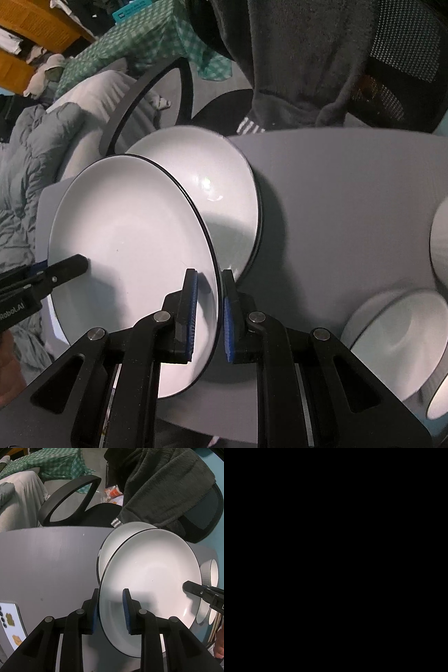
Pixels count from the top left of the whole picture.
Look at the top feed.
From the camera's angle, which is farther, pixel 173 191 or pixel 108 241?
pixel 108 241

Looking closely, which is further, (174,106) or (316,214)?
(174,106)

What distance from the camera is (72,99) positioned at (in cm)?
69.6

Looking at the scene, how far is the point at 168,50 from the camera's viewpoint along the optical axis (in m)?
0.918

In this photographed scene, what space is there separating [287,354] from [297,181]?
148 millimetres

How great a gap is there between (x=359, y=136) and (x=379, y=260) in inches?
4.49

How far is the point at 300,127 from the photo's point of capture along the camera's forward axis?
0.363m

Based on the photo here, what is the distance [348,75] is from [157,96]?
1115mm

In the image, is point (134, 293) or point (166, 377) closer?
point (166, 377)

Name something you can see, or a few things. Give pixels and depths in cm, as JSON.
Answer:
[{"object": "grey duvet", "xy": [32, 154], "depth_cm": 53.6}]

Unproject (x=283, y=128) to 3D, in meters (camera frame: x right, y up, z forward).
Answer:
(0.119, 0.186, 0.377)

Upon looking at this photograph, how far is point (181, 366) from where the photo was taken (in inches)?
4.44

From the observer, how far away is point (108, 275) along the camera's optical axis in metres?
0.156

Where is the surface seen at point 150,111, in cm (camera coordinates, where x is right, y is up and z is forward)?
(-38.2, 61.2, 98.1)

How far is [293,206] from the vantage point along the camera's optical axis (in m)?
0.175

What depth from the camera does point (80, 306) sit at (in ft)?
0.492

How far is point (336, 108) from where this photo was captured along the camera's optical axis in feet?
0.934

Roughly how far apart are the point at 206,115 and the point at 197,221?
1.370 feet
